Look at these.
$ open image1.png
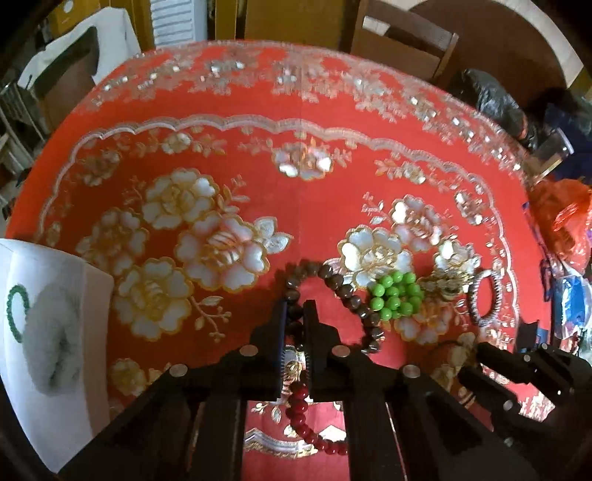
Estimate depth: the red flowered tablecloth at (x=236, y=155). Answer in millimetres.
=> The depth is 177 millimetres.
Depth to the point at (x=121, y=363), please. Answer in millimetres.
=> 105 millimetres or so.
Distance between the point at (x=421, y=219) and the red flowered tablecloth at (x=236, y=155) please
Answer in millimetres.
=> Around 174 millimetres.
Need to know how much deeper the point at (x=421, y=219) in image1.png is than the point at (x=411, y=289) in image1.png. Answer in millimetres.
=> Close to 42 millimetres.
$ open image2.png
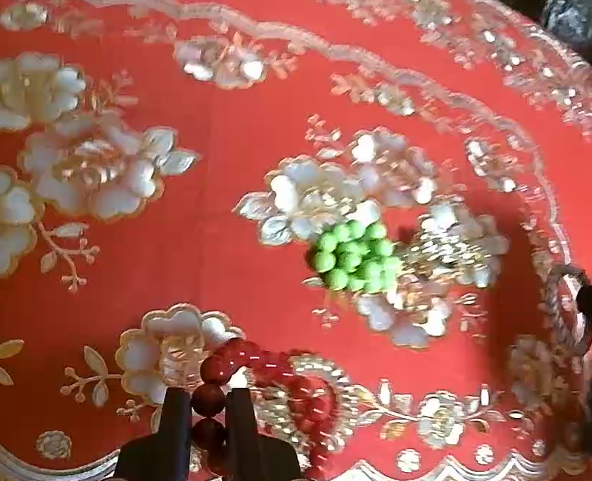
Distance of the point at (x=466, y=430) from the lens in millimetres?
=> Close to 205 millimetres.
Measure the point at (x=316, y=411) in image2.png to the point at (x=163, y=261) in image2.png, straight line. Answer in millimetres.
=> They're about 87 millimetres apart.
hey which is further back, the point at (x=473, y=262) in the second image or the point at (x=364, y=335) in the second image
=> The point at (x=473, y=262) in the second image is deeper.
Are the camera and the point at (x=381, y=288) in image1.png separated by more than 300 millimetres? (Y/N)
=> N
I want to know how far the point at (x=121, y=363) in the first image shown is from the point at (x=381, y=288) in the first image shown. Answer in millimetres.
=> 190 millimetres
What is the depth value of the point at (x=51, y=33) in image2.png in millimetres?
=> Its depth is about 208 millimetres.
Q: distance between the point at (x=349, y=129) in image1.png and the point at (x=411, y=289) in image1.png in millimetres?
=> They're about 171 millimetres apart.
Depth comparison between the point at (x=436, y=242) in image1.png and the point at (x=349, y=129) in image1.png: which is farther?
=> That's the point at (x=349, y=129) in image1.png.
